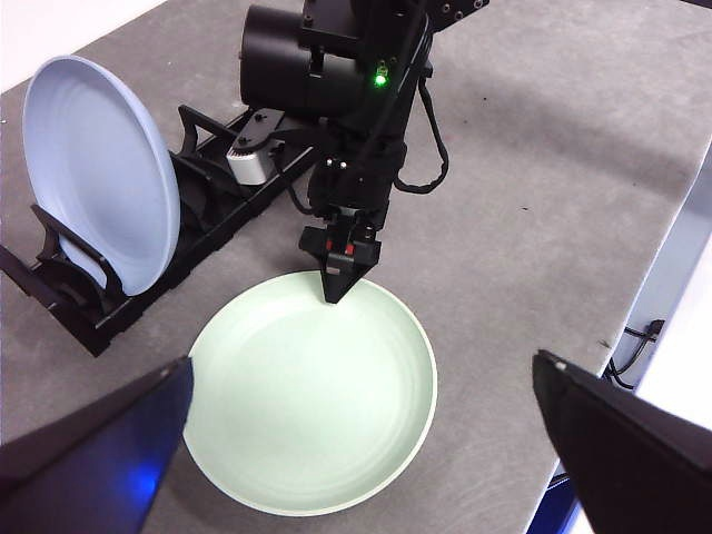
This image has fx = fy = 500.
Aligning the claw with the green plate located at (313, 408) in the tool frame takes 4.1 cm to the left and 17.4 cm down.
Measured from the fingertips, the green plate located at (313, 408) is 28.5 cm away.
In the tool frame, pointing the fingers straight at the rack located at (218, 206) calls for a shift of 14.3 cm to the left and 4.5 cm down.
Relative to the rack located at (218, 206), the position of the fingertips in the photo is lower.
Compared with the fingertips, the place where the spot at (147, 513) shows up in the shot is lower.
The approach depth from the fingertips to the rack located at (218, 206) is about 37.0 cm.
